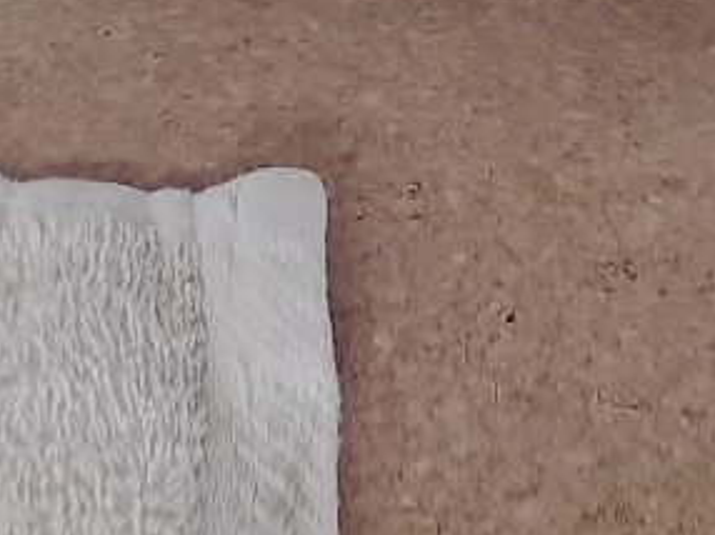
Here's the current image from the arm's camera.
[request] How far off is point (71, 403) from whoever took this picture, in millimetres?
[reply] about 184 millimetres
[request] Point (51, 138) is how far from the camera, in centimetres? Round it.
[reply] about 20 centimetres
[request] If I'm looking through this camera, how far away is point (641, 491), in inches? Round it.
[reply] about 7 inches
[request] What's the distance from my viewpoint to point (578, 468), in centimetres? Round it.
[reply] about 18 centimetres
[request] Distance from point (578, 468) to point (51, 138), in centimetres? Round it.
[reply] about 9 centimetres
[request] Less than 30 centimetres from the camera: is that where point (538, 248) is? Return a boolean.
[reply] true
